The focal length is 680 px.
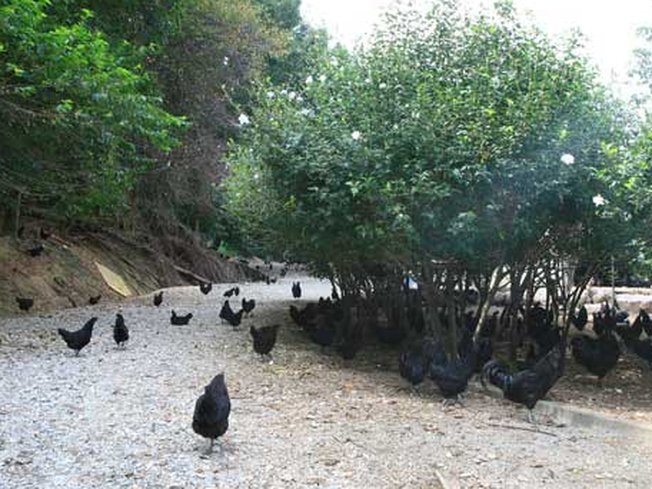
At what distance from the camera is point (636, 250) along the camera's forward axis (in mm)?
8004

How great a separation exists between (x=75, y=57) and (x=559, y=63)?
623 cm

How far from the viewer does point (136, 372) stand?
849 cm

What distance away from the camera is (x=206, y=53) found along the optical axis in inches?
778

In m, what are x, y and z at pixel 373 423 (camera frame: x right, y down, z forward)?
(0.48, 1.79, 6.81)

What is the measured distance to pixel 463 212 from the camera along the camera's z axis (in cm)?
772

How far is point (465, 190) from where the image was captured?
7.76 meters

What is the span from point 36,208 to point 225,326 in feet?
26.2

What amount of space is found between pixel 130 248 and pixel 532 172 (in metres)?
18.1

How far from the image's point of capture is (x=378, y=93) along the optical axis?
875cm

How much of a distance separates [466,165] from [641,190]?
188 centimetres

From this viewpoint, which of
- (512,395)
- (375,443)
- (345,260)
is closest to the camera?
(375,443)

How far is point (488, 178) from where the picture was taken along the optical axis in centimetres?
746

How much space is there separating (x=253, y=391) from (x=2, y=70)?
16.5 feet

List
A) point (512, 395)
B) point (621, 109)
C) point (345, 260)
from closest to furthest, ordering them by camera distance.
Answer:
point (512, 395) < point (621, 109) < point (345, 260)

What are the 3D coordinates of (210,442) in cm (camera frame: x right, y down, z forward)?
(-93, 160, 562)

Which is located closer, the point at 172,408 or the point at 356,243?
the point at 172,408

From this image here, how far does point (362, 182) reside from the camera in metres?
7.84

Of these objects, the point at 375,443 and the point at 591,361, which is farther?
the point at 591,361

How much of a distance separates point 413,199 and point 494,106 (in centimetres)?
148

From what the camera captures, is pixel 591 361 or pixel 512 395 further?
pixel 591 361

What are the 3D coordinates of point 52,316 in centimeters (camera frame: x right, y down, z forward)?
(-523, 138, 1353)

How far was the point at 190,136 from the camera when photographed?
69.6ft
